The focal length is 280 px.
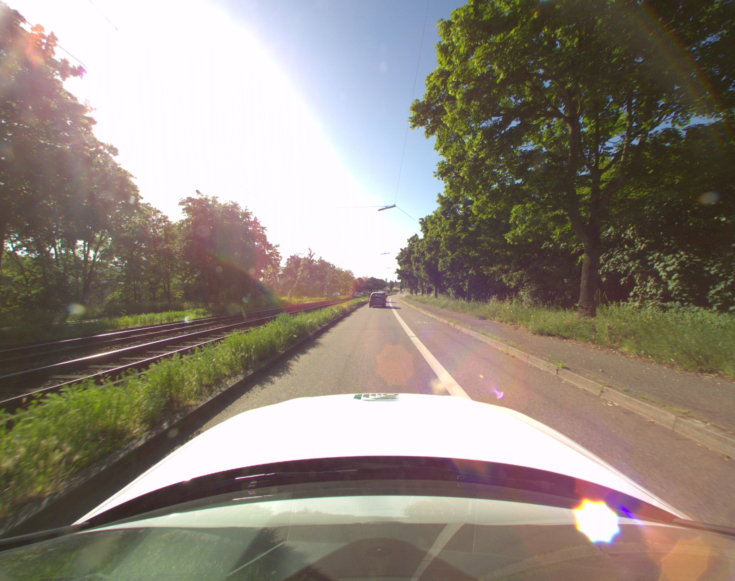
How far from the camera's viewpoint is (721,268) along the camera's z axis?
807 centimetres

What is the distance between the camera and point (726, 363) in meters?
4.42

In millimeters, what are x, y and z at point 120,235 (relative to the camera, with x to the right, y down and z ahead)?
(-20742, -4351, 22669)

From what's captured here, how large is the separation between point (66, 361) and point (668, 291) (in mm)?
17067

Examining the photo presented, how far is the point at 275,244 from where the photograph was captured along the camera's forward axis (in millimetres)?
36062

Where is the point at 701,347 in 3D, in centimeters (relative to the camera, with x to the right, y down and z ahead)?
(580, 102, 485)

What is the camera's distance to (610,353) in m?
5.88

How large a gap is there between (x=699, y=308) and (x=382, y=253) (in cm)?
4005

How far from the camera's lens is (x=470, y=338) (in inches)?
351

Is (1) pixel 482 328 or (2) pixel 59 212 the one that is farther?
(2) pixel 59 212

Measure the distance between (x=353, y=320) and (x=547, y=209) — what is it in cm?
962

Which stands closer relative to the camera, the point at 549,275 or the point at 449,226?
the point at 549,275

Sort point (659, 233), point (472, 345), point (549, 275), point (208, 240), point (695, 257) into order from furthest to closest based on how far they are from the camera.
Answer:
point (208, 240) → point (549, 275) → point (659, 233) → point (695, 257) → point (472, 345)

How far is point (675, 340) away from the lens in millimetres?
5264

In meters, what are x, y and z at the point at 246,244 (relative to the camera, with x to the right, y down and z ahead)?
(-13.62, -4.72, 29.61)

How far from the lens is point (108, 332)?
1002 centimetres

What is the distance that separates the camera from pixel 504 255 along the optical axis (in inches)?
769

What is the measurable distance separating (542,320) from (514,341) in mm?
2526

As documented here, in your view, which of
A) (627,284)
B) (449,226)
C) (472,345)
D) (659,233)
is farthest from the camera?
(449,226)

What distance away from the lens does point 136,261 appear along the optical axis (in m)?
27.0

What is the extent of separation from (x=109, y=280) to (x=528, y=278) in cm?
3876

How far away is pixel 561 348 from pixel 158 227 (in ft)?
127

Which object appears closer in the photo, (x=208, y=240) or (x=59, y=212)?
(x=59, y=212)
